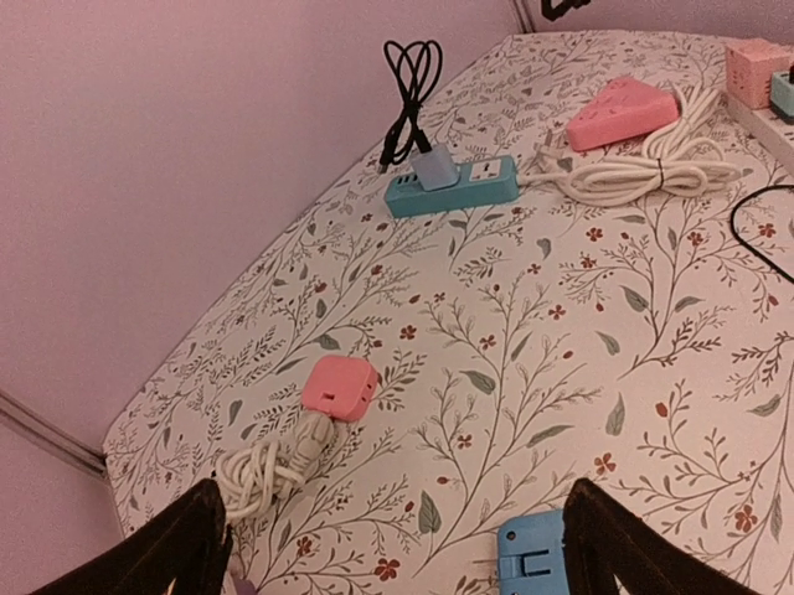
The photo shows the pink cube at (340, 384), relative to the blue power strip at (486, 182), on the left.
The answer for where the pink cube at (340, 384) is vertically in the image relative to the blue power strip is down.
